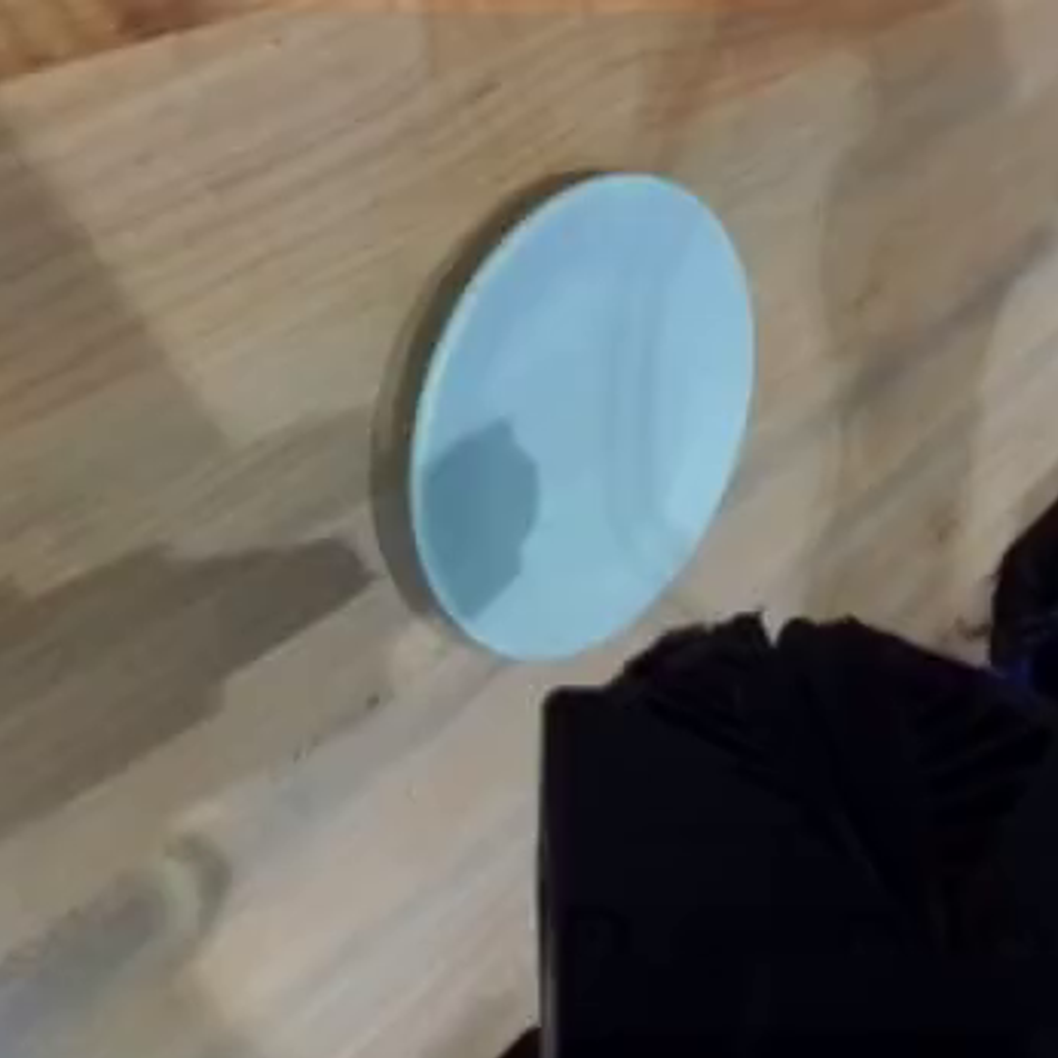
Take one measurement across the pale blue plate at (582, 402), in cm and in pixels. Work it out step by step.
Actual size ≈ 11.5 cm
Opposite edges: (509, 656), (652, 179)
Size in pixels = √((652 - 509)² + (656 - 179)²) = 498 px
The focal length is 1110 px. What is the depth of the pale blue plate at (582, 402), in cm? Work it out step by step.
Depth = focal length × actual size / size in pixels = 1110 × 11.5 / 498 = 25.6 cm
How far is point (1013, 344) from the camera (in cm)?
43.2
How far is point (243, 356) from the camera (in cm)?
20.0
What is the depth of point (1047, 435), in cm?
49.1
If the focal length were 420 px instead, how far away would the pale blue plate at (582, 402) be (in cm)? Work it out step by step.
Depth = focal length × actual size / size in pixels = 420 × 11.5 / 498 = 9.7 cm
